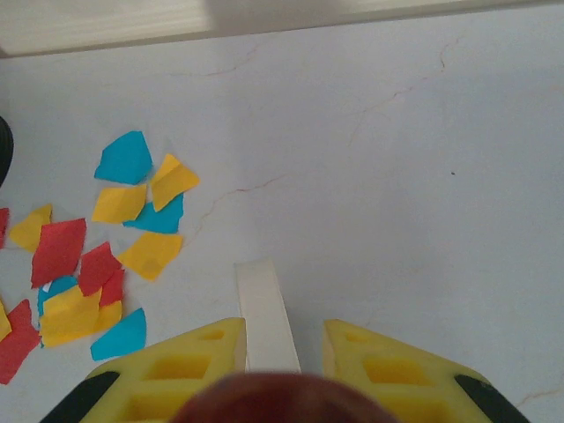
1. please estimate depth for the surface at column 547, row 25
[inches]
14.6
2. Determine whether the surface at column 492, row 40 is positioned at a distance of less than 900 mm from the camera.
Yes.
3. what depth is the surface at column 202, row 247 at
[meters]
0.311
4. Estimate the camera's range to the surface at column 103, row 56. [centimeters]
46.1
